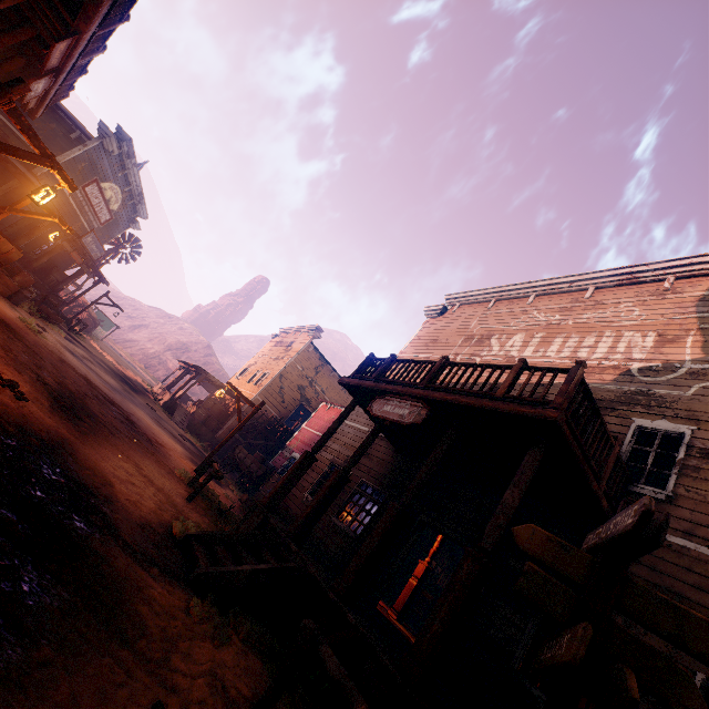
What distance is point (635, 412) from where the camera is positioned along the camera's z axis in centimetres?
779

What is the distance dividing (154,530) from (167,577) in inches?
48.7

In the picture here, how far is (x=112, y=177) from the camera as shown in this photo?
19922 mm

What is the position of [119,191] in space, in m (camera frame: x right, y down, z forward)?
(-14.19, -9.85, 21.38)

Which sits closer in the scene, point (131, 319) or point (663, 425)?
point (663, 425)

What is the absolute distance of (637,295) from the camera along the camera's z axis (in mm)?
10312

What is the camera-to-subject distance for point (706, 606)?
5066 millimetres

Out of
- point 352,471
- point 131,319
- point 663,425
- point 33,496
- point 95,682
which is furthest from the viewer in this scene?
point 131,319

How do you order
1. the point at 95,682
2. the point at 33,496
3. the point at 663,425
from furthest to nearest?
the point at 663,425, the point at 33,496, the point at 95,682

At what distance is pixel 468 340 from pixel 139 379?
31.1 meters

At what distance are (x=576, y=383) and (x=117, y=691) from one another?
616cm

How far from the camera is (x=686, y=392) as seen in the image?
7.44 m

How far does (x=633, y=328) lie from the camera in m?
9.52

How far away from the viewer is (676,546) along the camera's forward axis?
574cm

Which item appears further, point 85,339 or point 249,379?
point 249,379

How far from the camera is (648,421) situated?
7.44 m

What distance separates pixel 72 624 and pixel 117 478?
3881 mm

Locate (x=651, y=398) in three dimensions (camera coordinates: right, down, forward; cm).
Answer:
(653, 96, 779)

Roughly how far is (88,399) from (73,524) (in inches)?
277

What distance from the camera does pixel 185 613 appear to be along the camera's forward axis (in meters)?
4.01

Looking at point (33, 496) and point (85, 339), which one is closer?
point (33, 496)

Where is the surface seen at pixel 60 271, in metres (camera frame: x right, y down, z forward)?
(-18.43, -5.17, 22.22)

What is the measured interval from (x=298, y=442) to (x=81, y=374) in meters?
12.4
